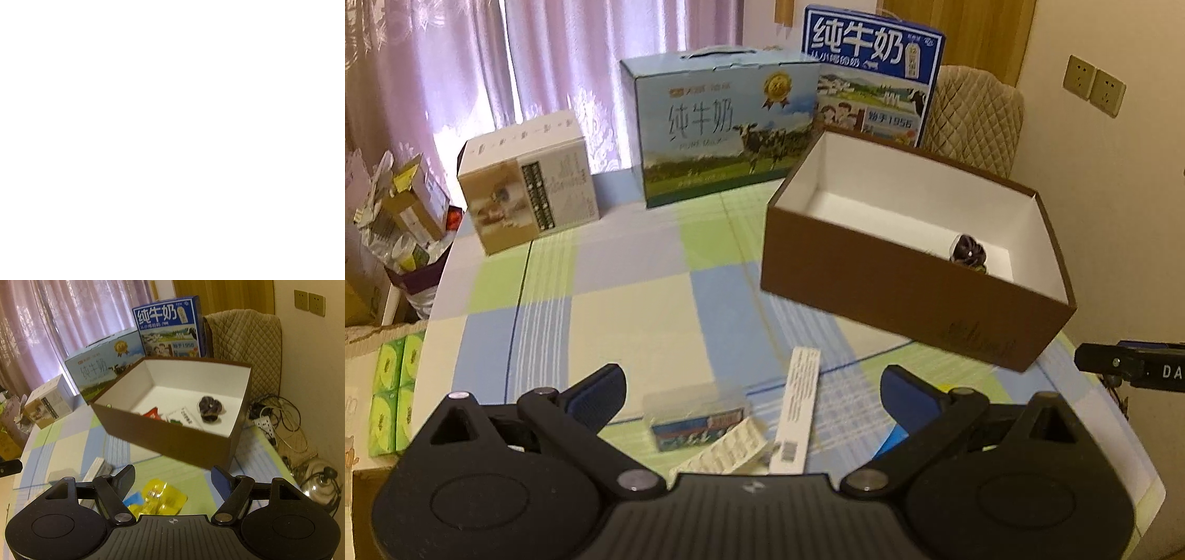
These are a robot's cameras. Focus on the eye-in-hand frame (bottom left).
the checked cloth seen at (66,442) distance to camera: 19.0 inches.
depth reading for the point at (232,346): 25.9 inches.
the dark scrunchie seen at (210,409) range from camera: 16.1 inches.
the brown box seen at (174,438) camera distance: 12.0 inches.
farther of the yellow packet seen at (160,497) and the point at (50,370): The point at (50,370).
